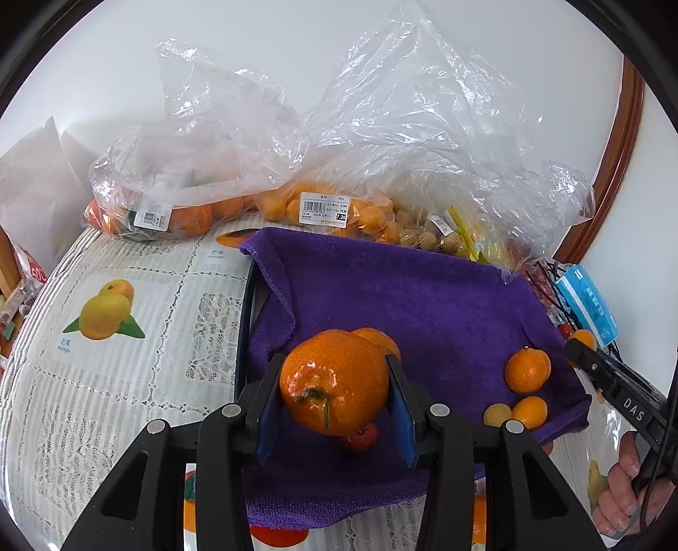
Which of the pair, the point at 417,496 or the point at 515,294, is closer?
the point at 417,496

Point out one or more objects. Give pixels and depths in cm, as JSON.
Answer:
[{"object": "green stem", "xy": [312, 394], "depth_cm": 8.6}, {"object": "small mandarin", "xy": [528, 369], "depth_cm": 17.4}, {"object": "little yellow fruit", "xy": [497, 414], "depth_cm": 15.3}, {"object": "smaller orange fruit", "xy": [530, 411], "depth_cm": 15.0}, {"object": "purple fluffy towel", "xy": [407, 297], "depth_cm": 24.9}, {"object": "small red fruit", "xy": [360, 439], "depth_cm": 12.7}]

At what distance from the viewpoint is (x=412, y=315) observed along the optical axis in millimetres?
233

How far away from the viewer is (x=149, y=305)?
6.78 inches

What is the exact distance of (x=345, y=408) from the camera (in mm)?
85

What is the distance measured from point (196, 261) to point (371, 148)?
19.4cm

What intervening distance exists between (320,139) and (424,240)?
19.3 centimetres

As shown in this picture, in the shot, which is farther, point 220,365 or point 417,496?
point 220,365

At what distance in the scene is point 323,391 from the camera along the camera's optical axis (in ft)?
0.28

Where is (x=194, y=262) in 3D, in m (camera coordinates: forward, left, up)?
(0.215, 0.129, 0.029)

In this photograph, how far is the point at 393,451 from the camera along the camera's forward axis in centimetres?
14.0

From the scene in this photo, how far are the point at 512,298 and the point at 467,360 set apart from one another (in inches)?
5.69

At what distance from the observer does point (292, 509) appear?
82 mm

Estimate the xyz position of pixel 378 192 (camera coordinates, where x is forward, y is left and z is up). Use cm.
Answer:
(26.5, -4.8, 11.1)

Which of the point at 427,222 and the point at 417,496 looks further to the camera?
the point at 427,222

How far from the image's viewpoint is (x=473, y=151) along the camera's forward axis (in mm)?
121

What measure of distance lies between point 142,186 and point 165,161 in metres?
0.04

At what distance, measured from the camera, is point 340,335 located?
0.10 m
